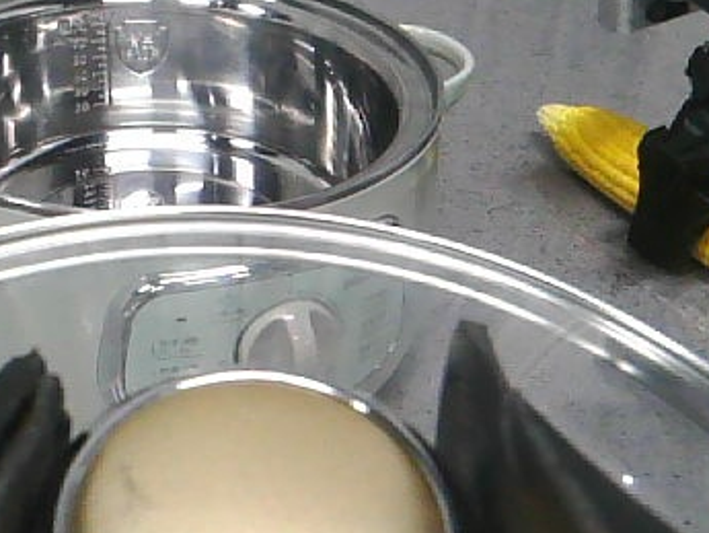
Input: Please tell me the depth of the point at (103,223) as seen from the camera.
Output: ~0.189 meters
Input: Tell which is farther away: the point at (594,128) or the point at (288,58).
Output: The point at (594,128)
Input: Identify the one closer to the camera: the point at (516,173) or the point at (212,398).
Output: The point at (212,398)
Input: Has the point at (56,478) got more than 0.04 meters of space between it and the camera?
Output: Yep
Input: what is distance of the point at (475,474) to the camera
Output: ~0.105 meters
